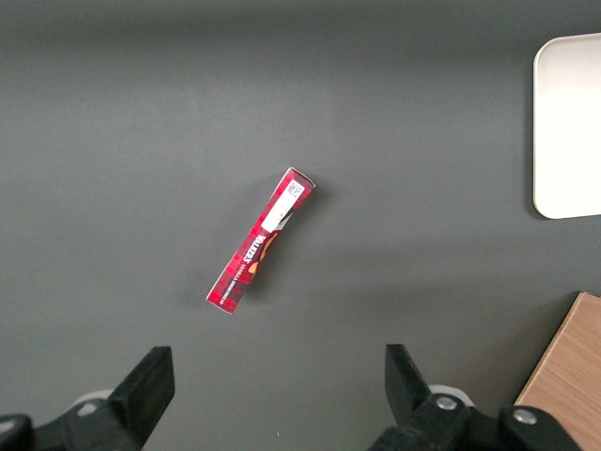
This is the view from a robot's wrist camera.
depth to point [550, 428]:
9 centimeters.
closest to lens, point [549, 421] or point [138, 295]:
Point [549, 421].
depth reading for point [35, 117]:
53 centimeters.
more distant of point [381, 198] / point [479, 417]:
Point [381, 198].
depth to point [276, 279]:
58 centimeters.
